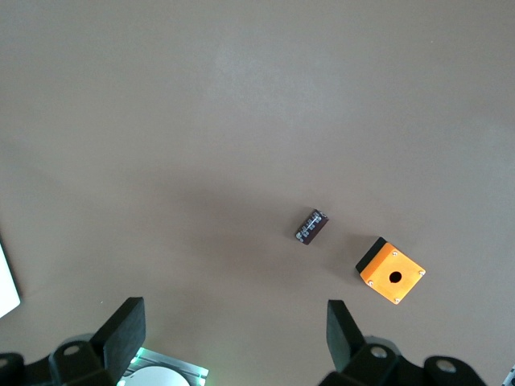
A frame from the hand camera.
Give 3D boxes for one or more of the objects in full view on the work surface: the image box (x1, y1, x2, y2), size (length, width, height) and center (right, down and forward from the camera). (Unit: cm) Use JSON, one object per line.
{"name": "orange and black box", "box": [356, 237, 426, 304], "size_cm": [7.9, 7.8, 6.7], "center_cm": [23.4, 13.5, 55.8]}

